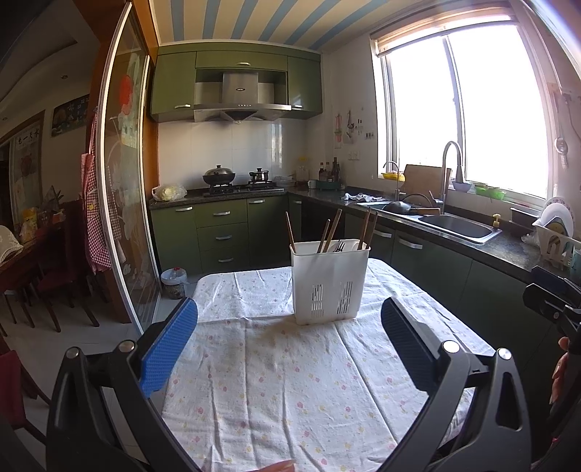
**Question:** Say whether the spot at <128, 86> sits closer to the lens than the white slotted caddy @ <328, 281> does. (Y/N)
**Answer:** N.

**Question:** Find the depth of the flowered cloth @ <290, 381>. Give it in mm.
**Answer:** 296 millimetres.

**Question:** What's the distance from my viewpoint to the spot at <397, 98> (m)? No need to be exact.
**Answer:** 1.44 metres.

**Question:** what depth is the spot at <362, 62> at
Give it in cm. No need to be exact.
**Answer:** 150 centimetres.

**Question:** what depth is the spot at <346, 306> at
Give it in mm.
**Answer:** 425 millimetres.

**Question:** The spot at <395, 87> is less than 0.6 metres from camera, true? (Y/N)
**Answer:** N.

